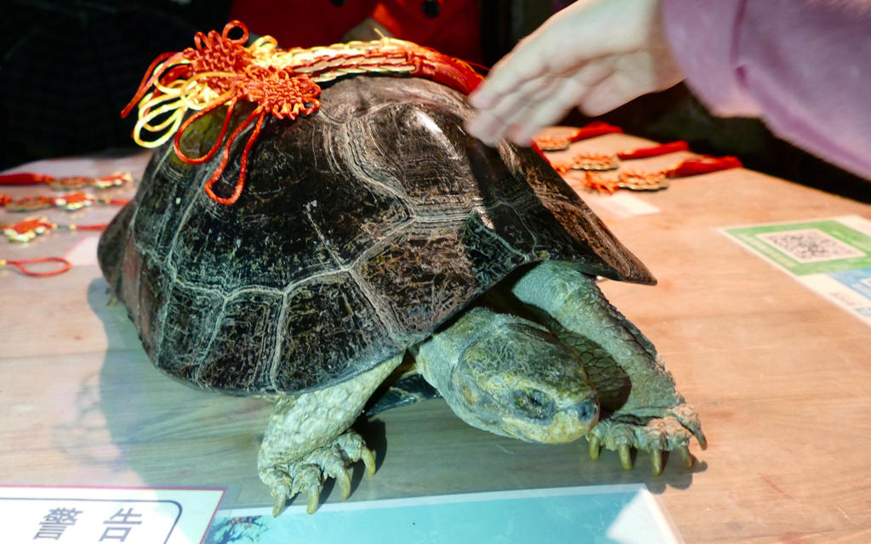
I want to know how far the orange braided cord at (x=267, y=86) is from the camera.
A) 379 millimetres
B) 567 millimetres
B) 567 millimetres
